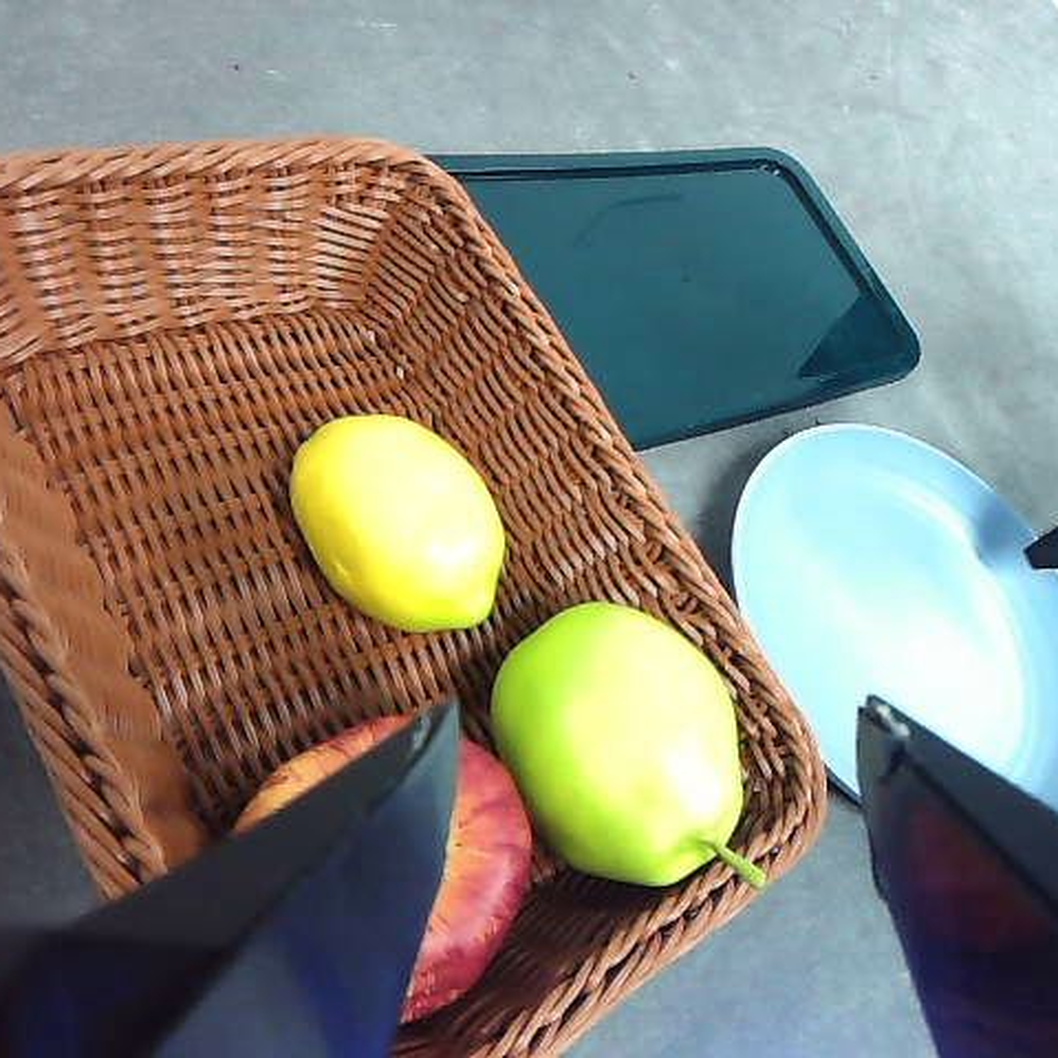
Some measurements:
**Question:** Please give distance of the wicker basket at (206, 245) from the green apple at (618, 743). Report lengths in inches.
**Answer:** 8.9 inches

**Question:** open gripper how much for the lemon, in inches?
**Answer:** 2.2 inches

